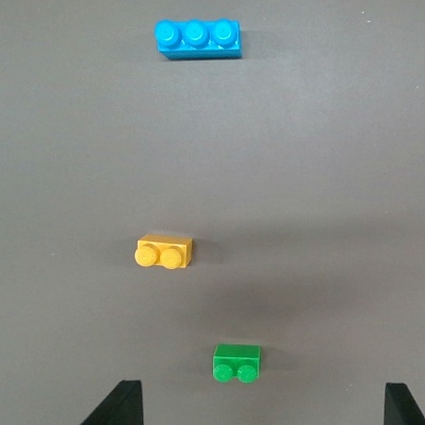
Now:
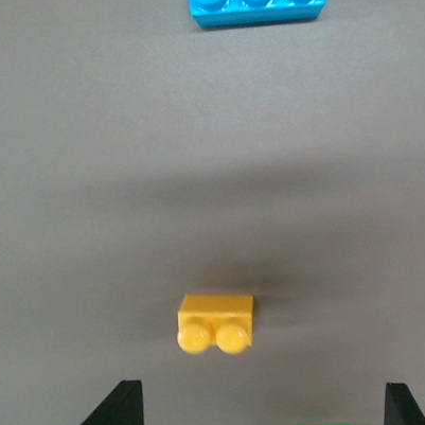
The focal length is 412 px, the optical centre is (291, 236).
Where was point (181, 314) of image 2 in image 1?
[140, 241]
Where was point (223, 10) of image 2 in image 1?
[177, 49]
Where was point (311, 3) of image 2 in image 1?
[231, 48]
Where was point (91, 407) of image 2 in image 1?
[74, 312]
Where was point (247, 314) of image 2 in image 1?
[185, 246]
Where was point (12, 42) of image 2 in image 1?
[50, 60]
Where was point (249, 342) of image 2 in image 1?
[183, 263]
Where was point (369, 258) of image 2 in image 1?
[273, 217]
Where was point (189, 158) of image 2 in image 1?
[154, 140]
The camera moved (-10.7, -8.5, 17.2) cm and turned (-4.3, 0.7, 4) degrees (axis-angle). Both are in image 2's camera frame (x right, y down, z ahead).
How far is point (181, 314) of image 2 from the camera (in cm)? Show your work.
In image 1: (140, 241)
Lens distortion: small
With the camera's turn undone = (140, 241) rotated by (4.3, -0.7, -4) degrees = (134, 221)
Parallax in y = 221 - 314 = -93 px
Pixels from centre = 221 - 236 = -15 px
Depth = (focal length · move down - pixels from centre · move ahead) / parallax = (412 · (-8.5) - (-15) · 17.2) / (-93) = (-3502 - (-258)) / (-93) = -3244 / (-93) = 34.9 cm
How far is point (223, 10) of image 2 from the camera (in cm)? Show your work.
In image 1: (177, 49)
Lens distortion: small
With the camera's turn undone = (177, 49) rotated by (4.3, -0.7, -4) degrees = (153, 19)
Parallax in x = 153 - 223 = -70 px
Pixels from centre = 153 - 291 = -138 px
Depth = (focal length · move right - pixels from centre · move ahead) / parallax = (412 · (-10.7) - (-138) · 17.2) / (-70) = (-4408.4 - (-2373.6)) / (-70) = -2034.8 / (-70) = 29.1 cm
